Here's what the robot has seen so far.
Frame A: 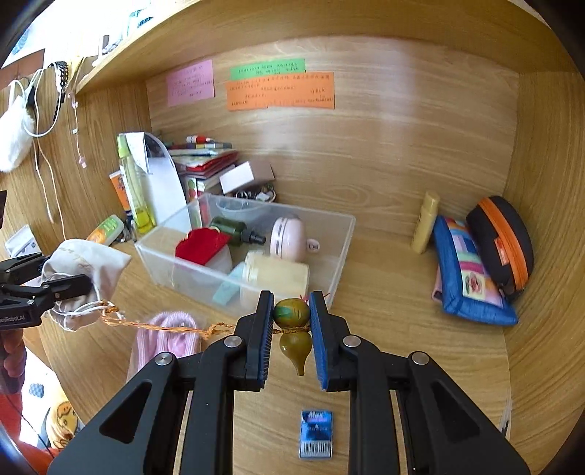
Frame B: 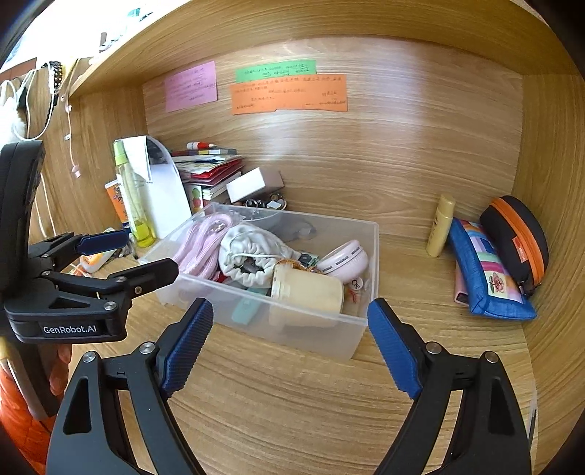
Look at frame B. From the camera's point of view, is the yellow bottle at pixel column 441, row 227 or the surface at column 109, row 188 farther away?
surface at column 109, row 188
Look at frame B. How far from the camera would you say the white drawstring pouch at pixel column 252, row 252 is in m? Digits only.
0.243
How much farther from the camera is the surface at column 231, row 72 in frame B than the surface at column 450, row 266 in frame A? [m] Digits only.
0.087
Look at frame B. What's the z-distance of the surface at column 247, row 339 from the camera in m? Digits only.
0.227
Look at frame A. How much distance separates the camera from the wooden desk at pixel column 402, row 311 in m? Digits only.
0.248
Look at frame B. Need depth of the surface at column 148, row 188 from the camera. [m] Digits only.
0.364
